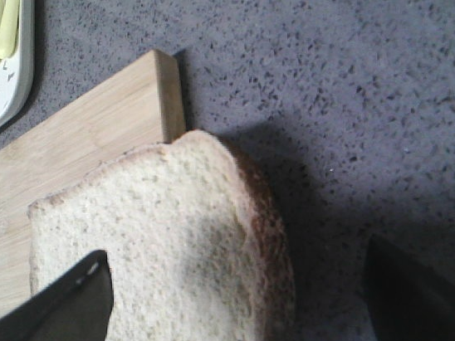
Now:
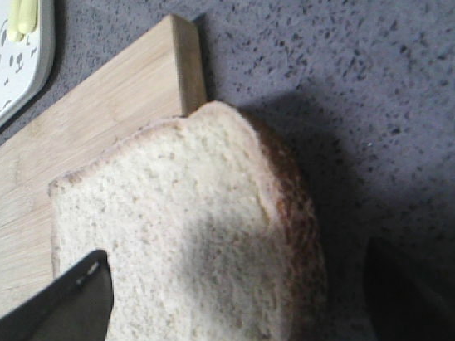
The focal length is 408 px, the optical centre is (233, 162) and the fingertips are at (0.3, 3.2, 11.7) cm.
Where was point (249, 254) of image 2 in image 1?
[227, 267]
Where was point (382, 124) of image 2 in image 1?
[341, 152]
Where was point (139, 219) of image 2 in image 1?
[121, 238]
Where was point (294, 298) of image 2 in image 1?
[267, 305]
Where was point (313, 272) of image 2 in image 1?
[283, 282]
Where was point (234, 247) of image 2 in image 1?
[213, 261]
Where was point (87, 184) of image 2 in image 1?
[69, 205]
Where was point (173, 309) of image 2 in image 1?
[154, 321]
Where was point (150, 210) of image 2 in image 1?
[133, 229]
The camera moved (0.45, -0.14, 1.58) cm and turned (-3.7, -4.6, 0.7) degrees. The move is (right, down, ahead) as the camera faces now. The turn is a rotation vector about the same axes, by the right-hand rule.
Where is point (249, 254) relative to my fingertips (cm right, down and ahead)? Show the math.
Same point in image 1: (227, 267)
Lens distortion: small
With the camera's turn undone = (227, 267) rotated by (3.7, 4.6, -0.7) degrees = (261, 239)
Shift in y = 239 - 254 = -15 px
Pixels from centre = 239 - 162 = 77 px
Depth = (focal length * move down - pixels from centre * move ahead) / shift = (408 * (-0.14) - 77 * 1.58) / (-15) = (-57.12 - 121.66) / (-15) = -178.78 / (-15) = 11.9 cm
Right of the camera = (x - centre x) * depth / focal length = (249 - 233) * 11.9 / 408 = 0.5 cm
Down from the camera = (y - centre y) * depth / focal length = (254 - 162) * 11.9 / 408 = 2.7 cm
From the fingertips = (right, down, depth) - fingertips = (0.5, 2.7, 11.9) - (0.3, 3.2, 11.7) = (0.2, -0.5, 0.2) cm
Between the fingers? yes
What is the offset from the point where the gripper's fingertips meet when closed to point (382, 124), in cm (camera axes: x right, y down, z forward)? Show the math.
Same point in image 1: (341, 152)
Lens distortion: small
With the camera's turn undone = (341, 152) rotated by (3.7, 4.6, -0.7) degrees = (377, 123)
Shift in x = 377 - 382 = -5 px, too small to triangulate
Depth: about 13.4 cm
Right of the camera = (x - centre x) * depth / focal length = (382 - 233) * 13.4 / 408 = 4.9 cm
Down from the camera = (y - centre y) * depth / focal length = (124 - 162) * 13.4 / 408 = -1.2 cm
From the fingertips = (right, down, depth) - fingertips = (4.9, -1.2, 13.4) - (0.3, 3.2, 11.7) = (4.6, -4.4, 1.7) cm
Between the fingers? no
